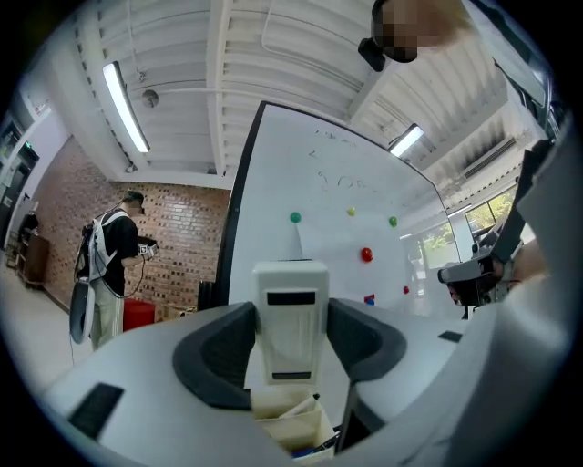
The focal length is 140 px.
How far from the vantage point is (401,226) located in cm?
34.9

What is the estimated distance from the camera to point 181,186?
171.5cm

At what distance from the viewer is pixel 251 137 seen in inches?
11.67

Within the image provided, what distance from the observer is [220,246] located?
0.196m

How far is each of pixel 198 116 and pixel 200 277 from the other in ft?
6.464

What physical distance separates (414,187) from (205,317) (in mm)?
811

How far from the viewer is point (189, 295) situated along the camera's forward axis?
1359mm

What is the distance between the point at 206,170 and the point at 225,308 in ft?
8.219

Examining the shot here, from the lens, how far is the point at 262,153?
284 mm

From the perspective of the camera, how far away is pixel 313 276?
9.9 cm

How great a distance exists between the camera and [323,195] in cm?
29.0

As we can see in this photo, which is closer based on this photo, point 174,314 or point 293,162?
point 293,162

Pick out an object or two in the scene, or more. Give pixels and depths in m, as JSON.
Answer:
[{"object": "eraser", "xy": [292, 324], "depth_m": 0.096}]

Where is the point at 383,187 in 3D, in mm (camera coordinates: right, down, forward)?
(308, -144, 392)

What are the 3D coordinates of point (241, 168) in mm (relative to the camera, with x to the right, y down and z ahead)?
(-97, -127, 255)

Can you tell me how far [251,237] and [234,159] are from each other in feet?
7.172

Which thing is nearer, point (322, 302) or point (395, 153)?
point (322, 302)

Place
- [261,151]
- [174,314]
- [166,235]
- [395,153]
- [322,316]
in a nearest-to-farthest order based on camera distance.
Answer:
[322,316] → [261,151] → [174,314] → [395,153] → [166,235]
